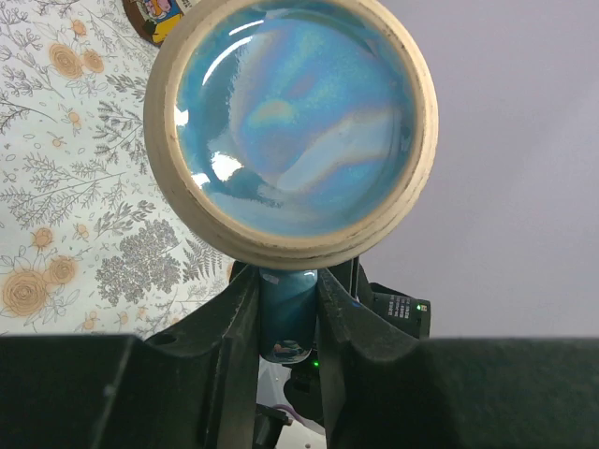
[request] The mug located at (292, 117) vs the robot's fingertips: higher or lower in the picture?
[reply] higher
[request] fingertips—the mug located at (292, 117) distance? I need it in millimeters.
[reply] approximately 66 millimeters
